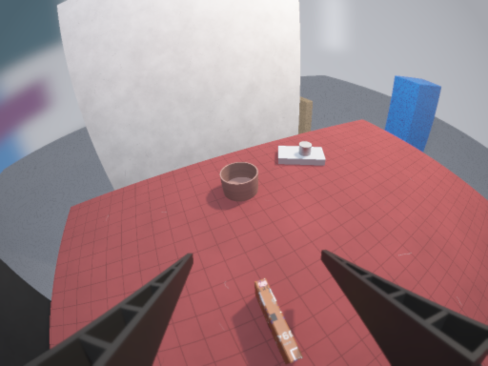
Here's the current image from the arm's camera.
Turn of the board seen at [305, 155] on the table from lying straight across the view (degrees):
8°
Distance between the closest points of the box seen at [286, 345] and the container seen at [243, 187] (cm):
11 centimeters
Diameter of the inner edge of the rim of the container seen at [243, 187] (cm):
4 centimeters
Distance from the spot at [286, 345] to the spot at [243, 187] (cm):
16 centimeters
